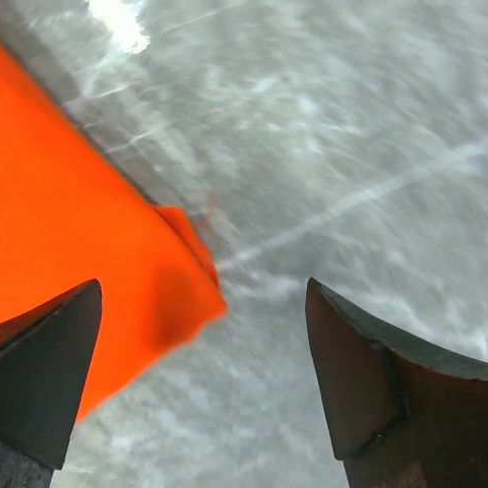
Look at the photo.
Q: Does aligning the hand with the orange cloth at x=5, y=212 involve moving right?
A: No
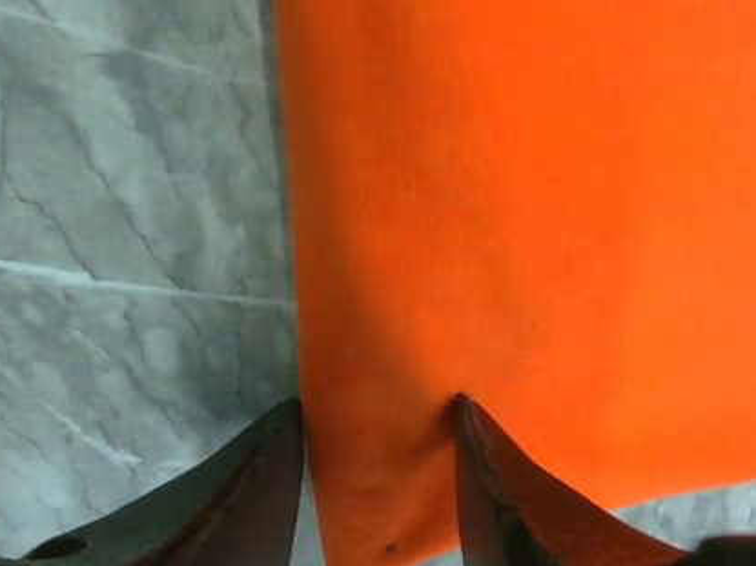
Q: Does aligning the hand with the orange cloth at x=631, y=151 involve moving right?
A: Yes
